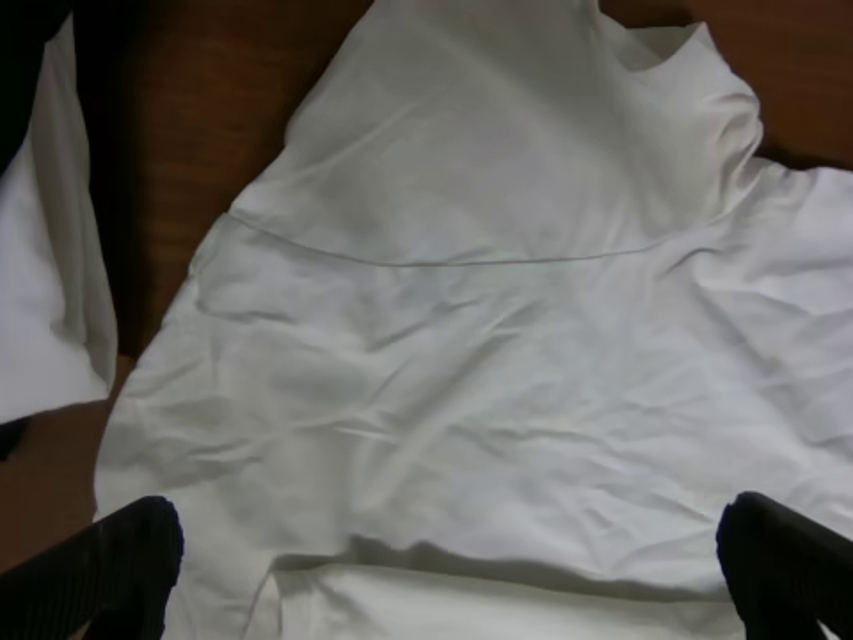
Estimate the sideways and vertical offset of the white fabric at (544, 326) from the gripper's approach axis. 40 millimetres right; 39 millimetres down
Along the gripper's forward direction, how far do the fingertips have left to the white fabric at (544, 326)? 152 millimetres
